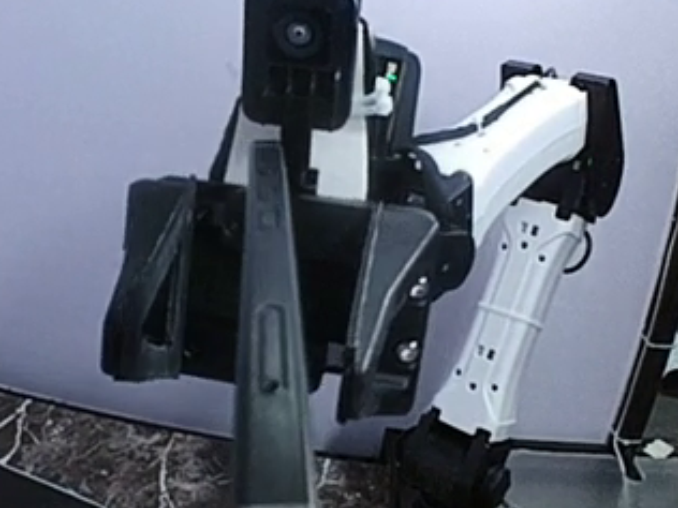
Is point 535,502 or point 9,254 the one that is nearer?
point 535,502

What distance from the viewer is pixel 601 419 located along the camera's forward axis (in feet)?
2.79

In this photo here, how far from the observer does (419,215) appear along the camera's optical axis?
0.25m

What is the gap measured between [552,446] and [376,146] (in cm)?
65.0

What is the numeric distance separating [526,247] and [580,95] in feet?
0.43

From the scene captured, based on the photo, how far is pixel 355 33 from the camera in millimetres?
222

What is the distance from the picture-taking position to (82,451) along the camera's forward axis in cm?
71.6

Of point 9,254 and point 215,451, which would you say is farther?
point 9,254

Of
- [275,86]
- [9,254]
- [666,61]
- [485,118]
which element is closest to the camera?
[275,86]

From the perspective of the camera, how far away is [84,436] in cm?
74.3

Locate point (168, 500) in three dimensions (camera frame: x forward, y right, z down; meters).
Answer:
(0.674, -0.159, 0.241)

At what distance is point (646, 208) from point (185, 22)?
538 mm

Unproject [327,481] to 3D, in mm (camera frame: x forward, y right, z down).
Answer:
(751, -9, 239)

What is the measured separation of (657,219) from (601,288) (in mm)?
98

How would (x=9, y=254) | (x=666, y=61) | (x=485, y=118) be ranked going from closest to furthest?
1. (x=485, y=118)
2. (x=666, y=61)
3. (x=9, y=254)

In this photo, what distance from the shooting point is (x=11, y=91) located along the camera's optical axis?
761mm

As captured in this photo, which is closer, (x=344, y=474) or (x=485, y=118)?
(x=485, y=118)

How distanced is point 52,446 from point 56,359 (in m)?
0.17

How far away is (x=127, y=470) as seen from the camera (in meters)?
0.70

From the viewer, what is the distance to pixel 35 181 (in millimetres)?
790

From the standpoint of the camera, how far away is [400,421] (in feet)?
2.78

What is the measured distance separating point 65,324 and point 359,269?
0.70 m

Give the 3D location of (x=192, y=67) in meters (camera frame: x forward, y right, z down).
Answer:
(0.743, -0.153, -0.195)
